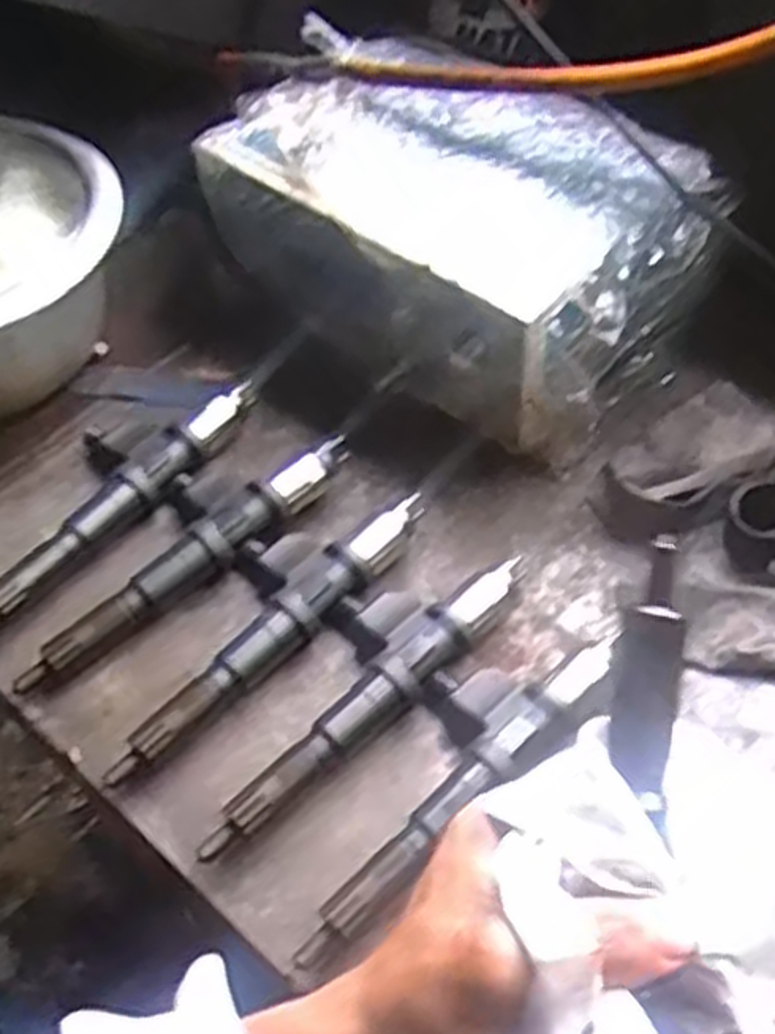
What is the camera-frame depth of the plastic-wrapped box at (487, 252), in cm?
65.9
